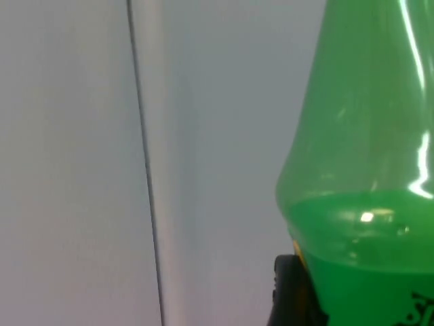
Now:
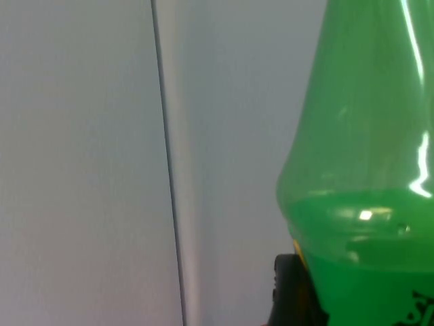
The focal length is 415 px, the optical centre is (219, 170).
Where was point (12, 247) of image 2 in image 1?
out of view
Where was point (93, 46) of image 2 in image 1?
[90, 225]
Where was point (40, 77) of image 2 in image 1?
[41, 262]
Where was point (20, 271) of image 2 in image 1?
out of view
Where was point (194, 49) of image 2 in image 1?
[181, 207]
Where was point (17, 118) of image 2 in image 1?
[20, 302]
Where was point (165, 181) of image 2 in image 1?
out of view
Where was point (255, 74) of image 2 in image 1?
[238, 217]
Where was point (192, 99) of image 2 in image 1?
[179, 250]
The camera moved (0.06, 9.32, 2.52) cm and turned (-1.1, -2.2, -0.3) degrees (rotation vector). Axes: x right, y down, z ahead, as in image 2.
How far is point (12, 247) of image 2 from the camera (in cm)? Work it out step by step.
Same point in image 1: out of view, so can't triangulate
Depth ≈ 21.9 cm
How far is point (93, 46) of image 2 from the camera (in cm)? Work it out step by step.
Same point in image 1: (90, 225)
Lens distortion: small
Corrected for the turn = (90, 225) rotated by (1.1, 2.2, 0.3) degrees = (107, 216)
Disparity in y = 216 - 46 = 170 px
Pixels from centre = 216 - 170 = 46 px
Depth = (focal length × move down - pixels from centre × move ahead) / disparity = (415 × 9.32 - 46 × 2.52) / 170 = (3867.8 - 115.92) / 170 = 3751.88 / 170 = 22.1 cm
